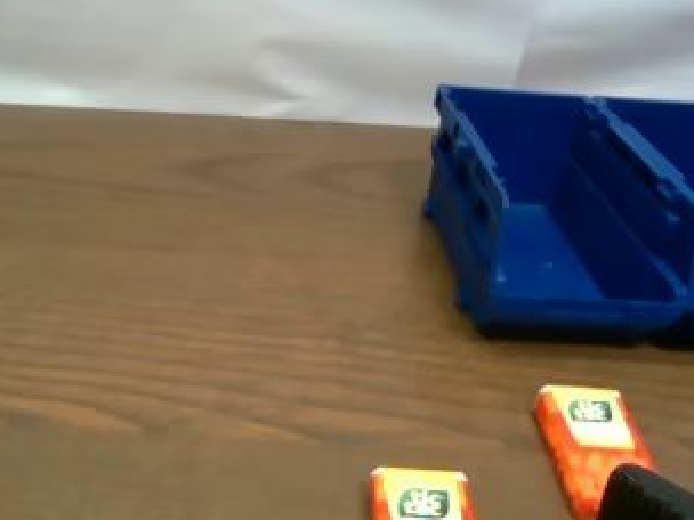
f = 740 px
- How far is the spot at pixel (270, 99) from me, looking through this camera? Report lengths in mm. Leave out the unit.
= 609
- Given the spot at pixel (90, 74) and the spot at pixel (135, 352), return the one farther from the camera.
= spot at pixel (90, 74)
- closer to camera: the spot at pixel (62, 452) or the spot at pixel (489, 188)?
= spot at pixel (62, 452)
- Measure the spot at pixel (135, 352) to the spot at pixel (295, 240), straight line. Report lengths in mm. Leave out the unit.
= 140
- Quick one: depth of the spot at pixel (295, 240)? Report lengths in mm. Leave out the unit.
= 466
- If I'm looking through this camera, how far away is the spot at pixel (138, 272)? Report lengths in mm. Leave out the unit.
= 415
